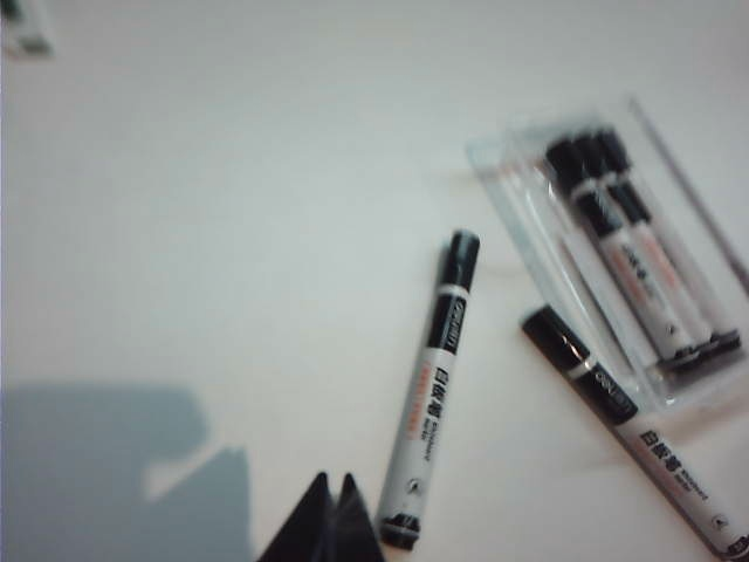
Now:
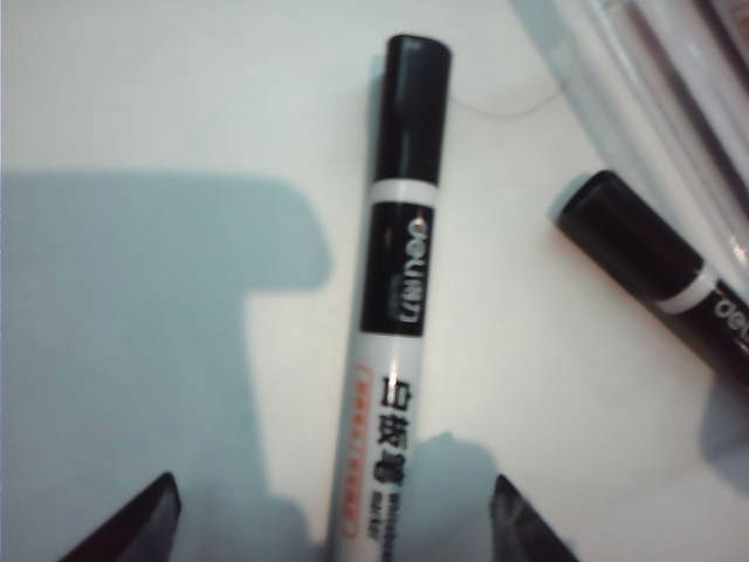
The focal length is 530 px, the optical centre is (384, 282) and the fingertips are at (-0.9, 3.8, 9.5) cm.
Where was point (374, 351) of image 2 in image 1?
[432, 355]
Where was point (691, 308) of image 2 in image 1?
[583, 375]
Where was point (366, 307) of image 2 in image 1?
[430, 337]
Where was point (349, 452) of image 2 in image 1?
[414, 400]
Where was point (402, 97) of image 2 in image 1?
[459, 253]
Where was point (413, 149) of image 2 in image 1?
[462, 274]
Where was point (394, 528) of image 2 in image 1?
[433, 439]
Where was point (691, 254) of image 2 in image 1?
[584, 347]
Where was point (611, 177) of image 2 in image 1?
[548, 307]
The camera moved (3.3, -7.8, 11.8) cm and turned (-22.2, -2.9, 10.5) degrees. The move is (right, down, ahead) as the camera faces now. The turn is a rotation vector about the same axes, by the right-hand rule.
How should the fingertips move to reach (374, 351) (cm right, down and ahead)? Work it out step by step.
Match in image 1: (432, 355)
Lens distortion: small
Without the rotation = (432, 355) rotated by (22.2, 2.9, -10.5) degrees = (455, 134)
Shift in y = 134 − 351 = -217 px
Pixels from centre = 134 − 282 = -148 px
Depth = (focal length × move down − pixels from centre × move ahead) ÷ shift = (530 × (-7.8) − (-148) × 11.8) ÷ (-217) = (-4134 − (-1746.4)) ÷ (-217) = -2387.6 ÷ (-217) = 11.0 cm
Right of the camera = (x − centre x) × depth ÷ focal length = (374 − 384) × 11.0 ÷ 530 = -0.2 cm
Down from the camera = (y − centre y) × depth ÷ focal length = (351 − 282) × 11.0 ÷ 530 = 1.4 cm
From the fingertips = (right, down, depth) − fingertips = (-0.2, 1.4, 11.0) − (-0.9, 3.8, 9.5) = (0.7, -2.4, 1.5) cm
Is that point where the fingertips would close? no
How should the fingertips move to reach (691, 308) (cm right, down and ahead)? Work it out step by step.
Match in image 1: (583, 375)
Lens distortion: small
Without the rotation = (583, 375) rotated by (22.2, 2.9, -10.5) degrees = (614, 125)
Shift in y = 125 − 308 = -183 px
Pixels from centre = 125 − 282 = -157 px
Depth = (focal length × move down − pixels from centre × move ahead) ÷ shift = (530 × (-7.8) − (-157) × 11.8) ÷ (-183) = (-4134 − (-1852.6)) ÷ (-183) = -2281.4 ÷ (-183) = 12.5 cm
Right of the camera = (x − centre x) × depth ÷ focal length = (691 − 384) × 12.5 ÷ 530 = 7.2 cm
Down from the camera = (y − centre y) × depth ÷ focal length = (308 − 282) × 12.5 ÷ 530 = 0.6 cm
From the fingertips = (right, down, depth) − fingertips = (7.2, 0.6, 12.5) − (-0.9, 3.8, 9.5) = (8.1, -3.2, 3.0) cm
Is that point where the fingertips would close? no
